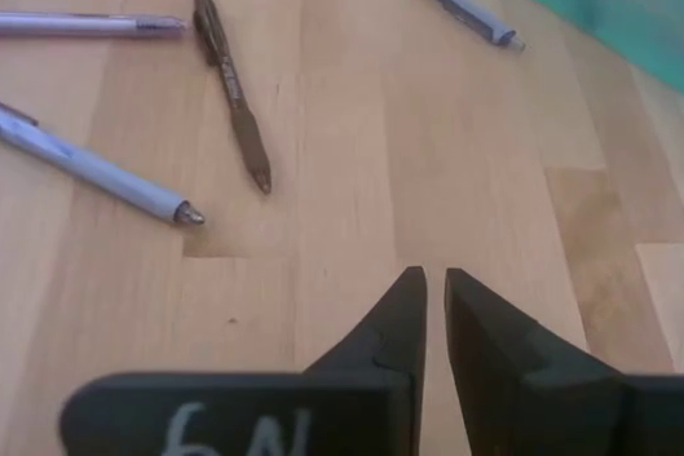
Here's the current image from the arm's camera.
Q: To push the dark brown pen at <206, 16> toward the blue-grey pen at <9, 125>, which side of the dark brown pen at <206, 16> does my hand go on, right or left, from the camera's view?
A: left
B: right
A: B
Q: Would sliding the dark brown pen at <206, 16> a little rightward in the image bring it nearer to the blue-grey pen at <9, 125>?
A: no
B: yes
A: A
